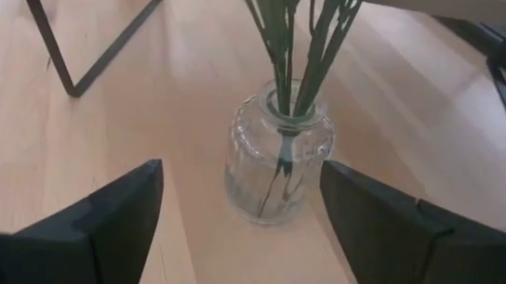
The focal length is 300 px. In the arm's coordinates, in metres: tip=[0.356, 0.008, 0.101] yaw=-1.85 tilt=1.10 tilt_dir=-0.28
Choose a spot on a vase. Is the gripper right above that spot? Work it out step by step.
Vase: at (275, 139)
Spot straight below the gripper: (231, 272)
Offset right in the picture ~ 0.020 m
Offset up in the picture ~ 0.040 m
Picture right, in the arm's axes = (cos(yaw), sin(yaw)) = (cos(-1.85), sin(-1.85)) = (-0.276, -0.961)
Picture up, in the arm's axes = (-sin(yaw), cos(yaw)) = (0.961, -0.276)
Move = offset right * picture right + offset up * picture up = 0.020 * (-0.276, -0.961) + 0.040 * (0.961, -0.276) = (0.033, -0.030) m
New position = tip + move = (0.356, 0.008) + (0.033, -0.030) = (0.389, -0.022) m
Length of the move = sqrt(0.033**2 + (-0.030)**2) = 0.045 m
Lined up (within 0.02 m)? 0.045 >= 0.02, so no
